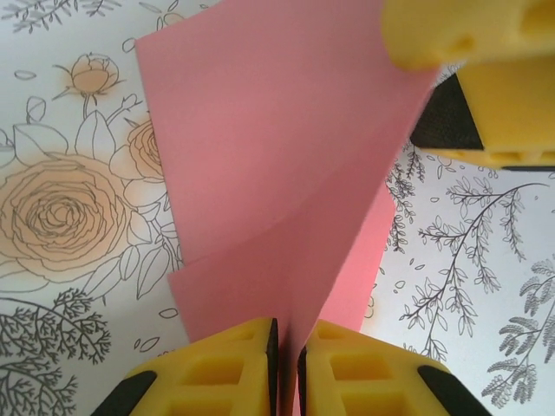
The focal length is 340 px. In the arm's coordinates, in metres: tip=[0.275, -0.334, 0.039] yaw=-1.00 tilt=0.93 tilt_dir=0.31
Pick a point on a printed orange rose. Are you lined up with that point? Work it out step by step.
Printed orange rose: at (64, 214)
Spot straight below the gripper: (263, 338)
Offset right in the image ≈ -0.068 m
Offset up in the image ≈ 0.035 m
Image right, in the arm's axes = (cos(yaw), sin(yaw)) = (cos(-1.00), sin(-1.00)) = (0.540, -0.841)
Image up, in the arm's axes = (-sin(yaw), cos(yaw)) = (0.841, 0.540)
Move = offset right · image right + offset up · image up = -0.068 · (0.540, -0.841) + 0.035 · (0.841, 0.540) = (-0.007, 0.076) m
Target = tip + move = (0.275, -0.334) + (-0.007, 0.076) = (0.268, -0.258) m
Distance to move = √((-0.007)² + 0.076²) = 0.076 m
Lined up (within 0.02 m)? 0.076 ≥ 0.02, so no
